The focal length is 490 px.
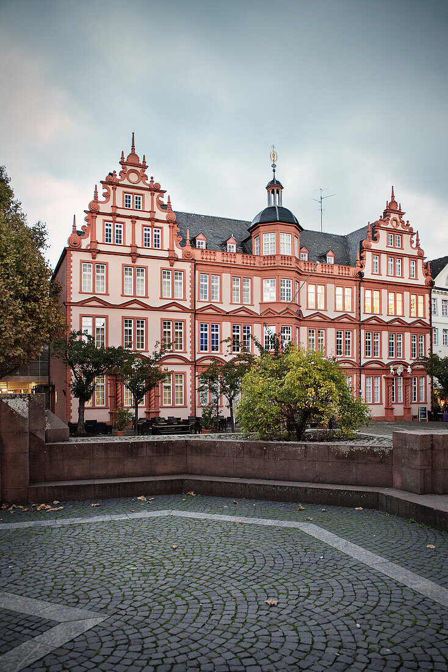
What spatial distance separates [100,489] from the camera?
35.8 ft

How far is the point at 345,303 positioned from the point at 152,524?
118 feet

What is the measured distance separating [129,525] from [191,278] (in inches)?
1112

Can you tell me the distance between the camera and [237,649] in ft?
15.5

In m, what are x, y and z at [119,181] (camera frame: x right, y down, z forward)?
(-7.28, -10.78, 34.31)

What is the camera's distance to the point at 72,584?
20.6ft

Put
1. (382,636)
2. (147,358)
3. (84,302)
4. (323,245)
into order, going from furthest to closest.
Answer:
(323,245), (84,302), (147,358), (382,636)

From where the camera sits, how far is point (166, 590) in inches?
239

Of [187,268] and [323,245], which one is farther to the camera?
[323,245]

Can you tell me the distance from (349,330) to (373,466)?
32948 mm

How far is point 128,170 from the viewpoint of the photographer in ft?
114

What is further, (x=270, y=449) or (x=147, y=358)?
(x=147, y=358)

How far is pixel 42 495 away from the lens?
1051cm

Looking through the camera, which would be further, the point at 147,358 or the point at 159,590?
the point at 147,358

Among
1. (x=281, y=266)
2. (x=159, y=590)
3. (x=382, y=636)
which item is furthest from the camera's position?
(x=281, y=266)

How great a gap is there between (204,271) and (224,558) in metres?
30.8

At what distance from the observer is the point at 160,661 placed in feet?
14.8

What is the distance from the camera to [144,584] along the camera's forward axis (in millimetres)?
6230

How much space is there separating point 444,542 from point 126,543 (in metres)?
5.01

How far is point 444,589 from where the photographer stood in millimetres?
5980

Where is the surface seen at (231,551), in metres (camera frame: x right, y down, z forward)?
(0.11, 3.28, 7.45)

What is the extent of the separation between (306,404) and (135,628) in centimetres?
769

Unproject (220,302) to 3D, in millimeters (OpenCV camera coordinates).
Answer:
(-301, -2570, 37219)
